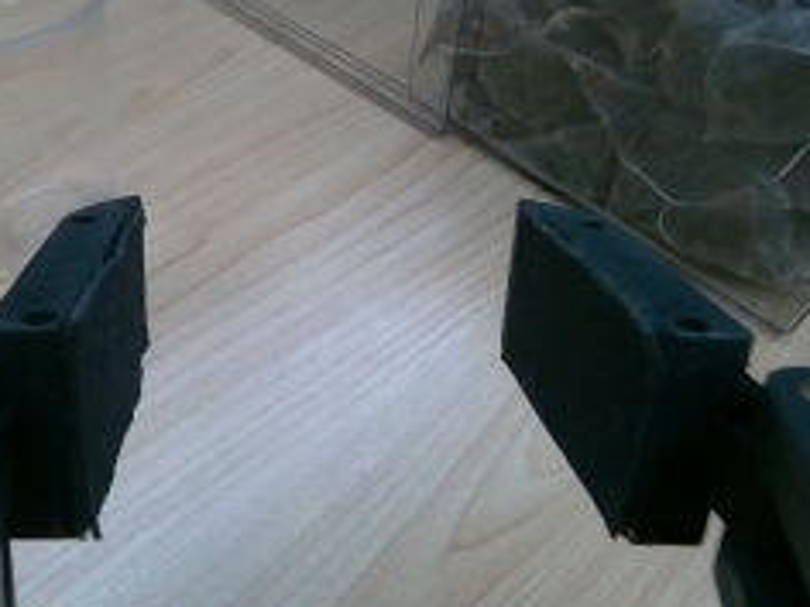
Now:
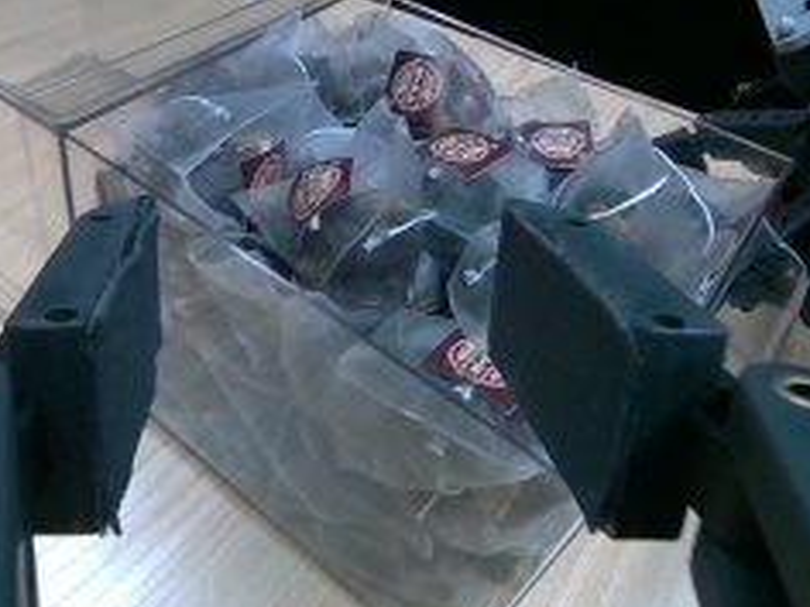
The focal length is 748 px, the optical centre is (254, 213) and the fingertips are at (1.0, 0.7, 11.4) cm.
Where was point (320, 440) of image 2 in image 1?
[688, 121]
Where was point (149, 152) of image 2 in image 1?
out of view
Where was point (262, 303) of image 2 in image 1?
out of view
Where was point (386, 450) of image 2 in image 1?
[765, 107]
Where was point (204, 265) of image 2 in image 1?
out of view
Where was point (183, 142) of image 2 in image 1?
out of view
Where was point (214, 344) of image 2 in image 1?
[584, 54]
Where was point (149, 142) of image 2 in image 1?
out of view
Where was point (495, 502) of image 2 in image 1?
out of view
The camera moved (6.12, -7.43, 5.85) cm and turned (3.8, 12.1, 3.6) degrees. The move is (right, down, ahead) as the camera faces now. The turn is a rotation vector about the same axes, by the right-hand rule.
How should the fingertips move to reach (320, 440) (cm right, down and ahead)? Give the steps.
Match in image 1: (688, 121)
Lens distortion: small
Without the rotation = (688, 121) rotated by (-3.8, -12.1, -3.6) degrees = (491, 157)
Parallax in y = 157 - 440 = -283 px
Pixels from centre = 157 - 213 = -56 px
Depth = (focal length × move down - pixels from centre × move ahead) / parallax = (748 × (-7.43) - (-56) × 5.85) / (-283) = (-5557.64 - (-327.6)) / (-283) = -5230.04 / (-283) = 18.5 cm
Right of the camera = (x - centre x) × depth / focal length = (320 - 254) × 18.5 / 748 = 1.6 cm
Down from the camera = (y - centre y) × depth / focal length = (440 - 213) × 18.5 / 748 = 5.6 cm
Offset = (right, down, depth) - fingertips = (1.6, 5.6, 18.5) - (1.0, 0.7, 11.4) = (0.6, 4.9, 7.1) cm
Would closing now pinch that exact spot? no
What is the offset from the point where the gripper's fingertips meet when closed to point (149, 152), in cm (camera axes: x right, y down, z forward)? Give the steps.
Match in image 1: out of view, so can't triangulate
Depth by eye ≈ 18.9 cm
Right of the camera = (x - centre x) × depth / focal length = (149 - 254) × 18.9 / 748 = -2.7 cm
Down from the camera = (y - centre y) × depth / focal length = (152 - 213) × 18.9 / 748 = -1.5 cm
Offset = (right, down, depth) - fingertips = (-2.7, -1.5, 18.9) - (1.0, 0.7, 11.4) = (-3.7, -2.2, 7.5) cm
Would closing now pinch that exact spot? no
